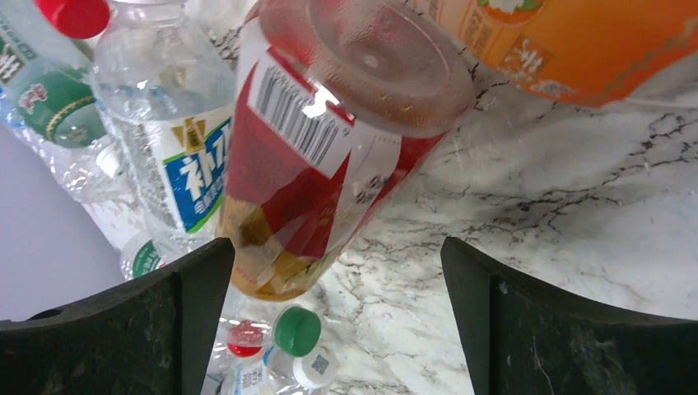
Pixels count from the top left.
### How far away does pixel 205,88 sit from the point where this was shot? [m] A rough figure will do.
I'd say 0.17 metres.

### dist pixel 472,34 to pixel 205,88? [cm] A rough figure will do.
About 13 centimetres apart.

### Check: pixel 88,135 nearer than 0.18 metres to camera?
No

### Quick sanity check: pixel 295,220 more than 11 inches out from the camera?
No

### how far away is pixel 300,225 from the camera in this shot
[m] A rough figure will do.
I'd estimate 0.12 metres.

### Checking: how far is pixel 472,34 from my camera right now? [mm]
71 millimetres from the camera.

